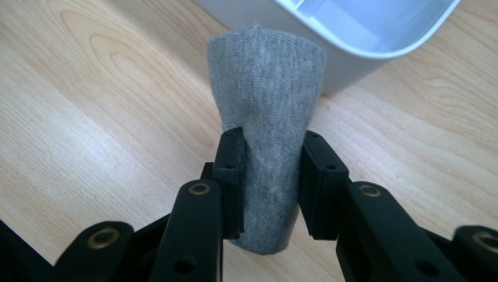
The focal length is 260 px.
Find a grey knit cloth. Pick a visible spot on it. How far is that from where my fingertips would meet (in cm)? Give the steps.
Where the fingertips would meet: at (268, 155), depth: about 11.2 cm
Grey knit cloth: at (267, 64), depth: about 8.0 cm
Forward = object depth - fingertip depth = 8.0 - 11.2 = -3.2 cm
Right of the fingertips: about -0.3 cm
Down from the fingertips: about -3.1 cm
Distance = sqrt(forward^2 + right^2 + down^2) = sqrt((-3.2)^2 + (-0.3)^2 + (-3.1)^2) = 4.5 cm
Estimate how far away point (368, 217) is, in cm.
5.9
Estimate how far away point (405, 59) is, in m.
0.202
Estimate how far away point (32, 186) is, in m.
0.181
